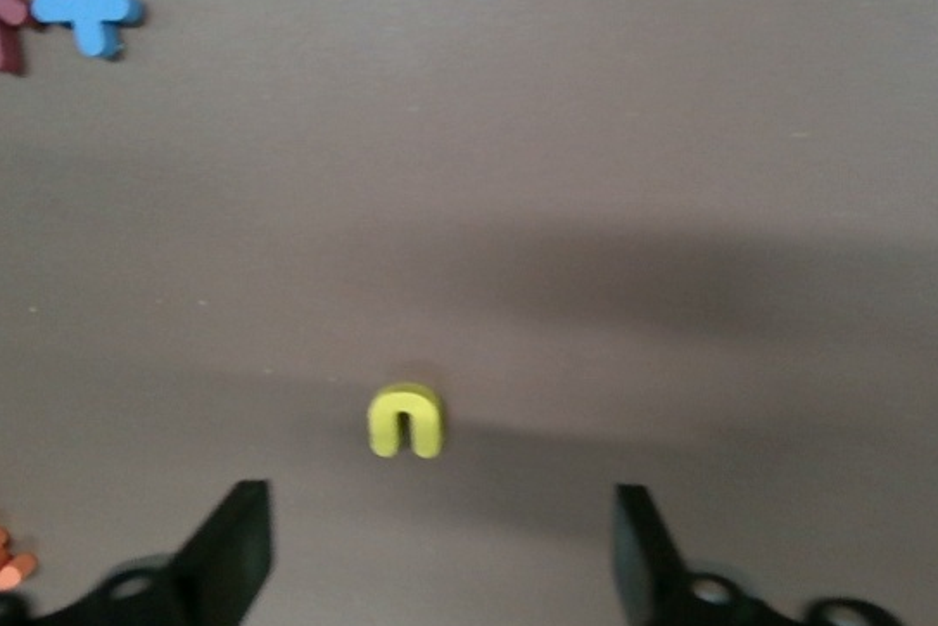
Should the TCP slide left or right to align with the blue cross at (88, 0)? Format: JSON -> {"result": "left"}
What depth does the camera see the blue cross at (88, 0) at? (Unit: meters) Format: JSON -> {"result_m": 0.20}
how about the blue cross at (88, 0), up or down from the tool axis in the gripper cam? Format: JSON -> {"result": "up"}
